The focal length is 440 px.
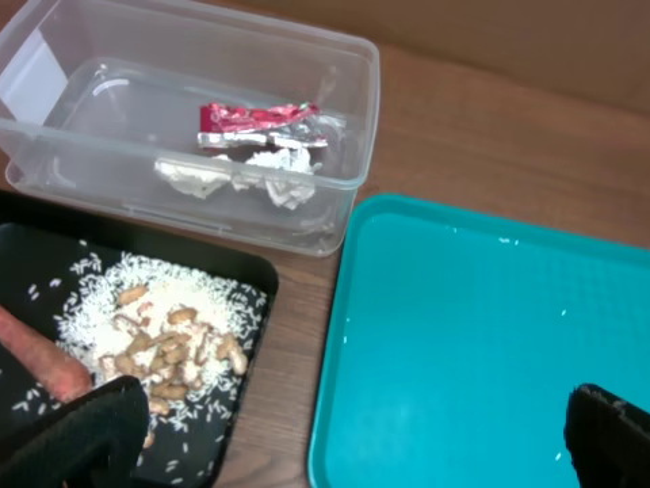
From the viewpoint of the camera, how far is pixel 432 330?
1.322ft

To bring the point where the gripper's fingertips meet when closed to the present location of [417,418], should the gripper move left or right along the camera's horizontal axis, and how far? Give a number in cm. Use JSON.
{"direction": "right", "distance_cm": 7.1}

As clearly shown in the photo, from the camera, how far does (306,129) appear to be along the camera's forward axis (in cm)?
46.3

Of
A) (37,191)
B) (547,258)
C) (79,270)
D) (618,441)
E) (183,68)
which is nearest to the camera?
(618,441)

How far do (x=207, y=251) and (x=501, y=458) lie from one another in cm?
30.1

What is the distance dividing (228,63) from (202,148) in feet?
0.324

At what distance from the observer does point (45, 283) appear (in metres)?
0.384

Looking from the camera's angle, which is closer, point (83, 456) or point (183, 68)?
point (83, 456)

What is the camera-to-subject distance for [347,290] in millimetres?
411

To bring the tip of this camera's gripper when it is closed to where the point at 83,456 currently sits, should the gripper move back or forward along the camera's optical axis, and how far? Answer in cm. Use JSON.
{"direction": "back", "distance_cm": 1.7}

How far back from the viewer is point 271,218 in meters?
0.435

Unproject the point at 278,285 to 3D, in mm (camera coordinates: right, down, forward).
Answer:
(-38, 34, 372)

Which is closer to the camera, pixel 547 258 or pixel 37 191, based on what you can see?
pixel 37 191

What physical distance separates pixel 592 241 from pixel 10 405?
1.806ft

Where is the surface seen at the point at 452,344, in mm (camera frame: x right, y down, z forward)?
(118, 93, 397)

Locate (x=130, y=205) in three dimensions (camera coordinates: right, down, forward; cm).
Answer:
(-18.2, -3.6, 42.7)

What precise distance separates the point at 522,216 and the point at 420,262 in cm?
14.5

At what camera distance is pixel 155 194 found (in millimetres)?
421

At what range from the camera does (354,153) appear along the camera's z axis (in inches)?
17.64

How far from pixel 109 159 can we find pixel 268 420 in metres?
0.243

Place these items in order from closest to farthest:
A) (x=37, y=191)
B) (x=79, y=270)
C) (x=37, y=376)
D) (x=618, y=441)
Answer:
(x=618, y=441) → (x=37, y=376) → (x=79, y=270) → (x=37, y=191)

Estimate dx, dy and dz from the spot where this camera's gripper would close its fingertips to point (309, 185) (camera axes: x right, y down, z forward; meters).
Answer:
(-0.018, -0.080, 0.254)

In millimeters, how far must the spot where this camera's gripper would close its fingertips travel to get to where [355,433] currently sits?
284

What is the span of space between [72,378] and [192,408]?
0.086m

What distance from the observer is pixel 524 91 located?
0.594 m

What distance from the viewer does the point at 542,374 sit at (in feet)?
1.287

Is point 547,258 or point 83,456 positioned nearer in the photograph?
point 83,456
